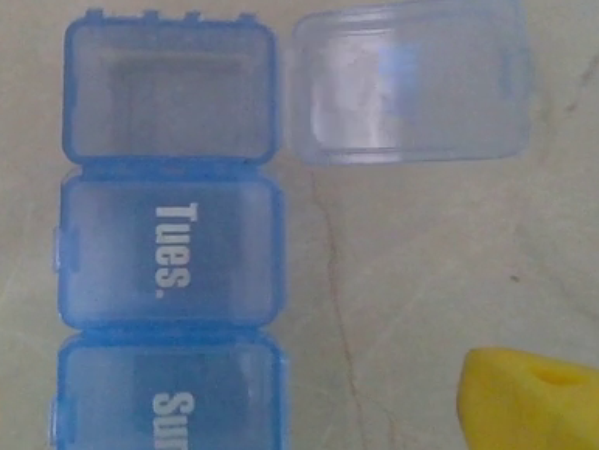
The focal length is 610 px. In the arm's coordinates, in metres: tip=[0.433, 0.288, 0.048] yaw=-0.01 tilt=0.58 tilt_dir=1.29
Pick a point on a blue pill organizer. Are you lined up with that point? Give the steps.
Blue pill organizer: at (169, 273)
Spot straight below the gripper: (219, 364)
Gap right in the image ≈ -0.008 m
Gap up in the image ≈ 0.016 m
Image right, in the arm's axes = (cos(yaw), sin(yaw)) = (cos(-0.01), sin(-0.01)) = (1.000, -0.010)
Image up, in the arm's axes = (-sin(yaw), cos(yaw)) = (0.010, 1.000)
Move = gap right × image right + gap up × image up = -0.008 × (1.000, -0.010) + 0.016 × (0.010, 1.000) = (-0.008, 0.016) m
Goal = tip + move = (0.433, 0.288) + (-0.008, 0.016) = (0.425, 0.304) m
Distance to move = √((-0.008)² + 0.016²) = 0.018 m
Lined up (within 0.02 m)? 0.018 < 0.02, so yes
